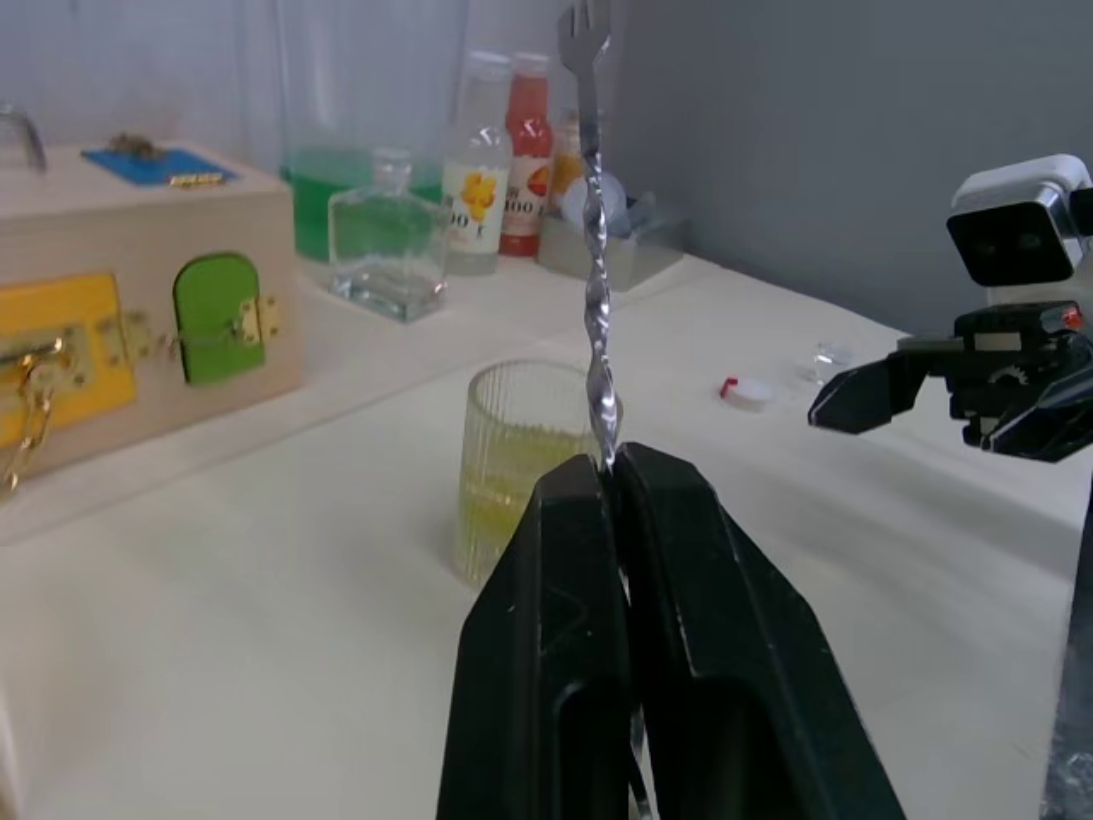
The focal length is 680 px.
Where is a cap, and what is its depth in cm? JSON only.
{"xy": [484, 64], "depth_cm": 57.2}
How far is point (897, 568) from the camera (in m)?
0.367
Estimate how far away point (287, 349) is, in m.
0.412
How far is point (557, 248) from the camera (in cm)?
66.7
